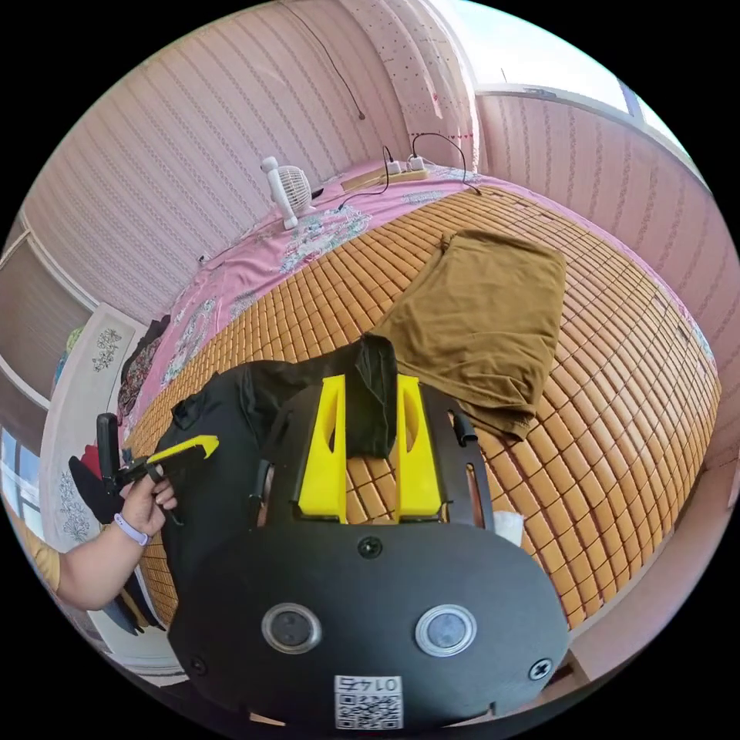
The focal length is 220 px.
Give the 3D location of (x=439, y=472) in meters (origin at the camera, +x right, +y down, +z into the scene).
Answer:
(0.023, 0.032, 0.067)

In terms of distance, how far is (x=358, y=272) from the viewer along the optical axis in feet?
1.348

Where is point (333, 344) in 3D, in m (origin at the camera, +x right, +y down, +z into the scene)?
(-0.063, -0.053, 0.349)

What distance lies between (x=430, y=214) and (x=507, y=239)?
24.6cm

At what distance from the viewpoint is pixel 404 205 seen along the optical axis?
516 millimetres

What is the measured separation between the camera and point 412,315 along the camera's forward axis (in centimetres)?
29.2

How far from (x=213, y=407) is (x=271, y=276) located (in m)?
0.403

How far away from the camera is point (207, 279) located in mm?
911

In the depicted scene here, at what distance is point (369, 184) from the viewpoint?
2.332 ft

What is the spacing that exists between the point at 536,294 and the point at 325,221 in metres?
0.698

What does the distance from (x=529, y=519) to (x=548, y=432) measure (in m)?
0.093

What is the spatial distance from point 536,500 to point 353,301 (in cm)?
39.3

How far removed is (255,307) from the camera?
0.509 meters

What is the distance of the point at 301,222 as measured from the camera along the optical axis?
71.5cm

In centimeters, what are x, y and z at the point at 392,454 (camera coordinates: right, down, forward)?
(2.4, 8.9, 23.7)

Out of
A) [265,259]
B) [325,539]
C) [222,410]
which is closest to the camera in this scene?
[325,539]

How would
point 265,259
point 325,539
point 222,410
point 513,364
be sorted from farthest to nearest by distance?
point 265,259 → point 222,410 → point 513,364 → point 325,539

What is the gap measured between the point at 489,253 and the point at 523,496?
359 millimetres

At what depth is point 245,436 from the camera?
31.9 centimetres

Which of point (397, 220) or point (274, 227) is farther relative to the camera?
point (274, 227)

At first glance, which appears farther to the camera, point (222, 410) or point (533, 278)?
point (222, 410)

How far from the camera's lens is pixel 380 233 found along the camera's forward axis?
46.5 centimetres
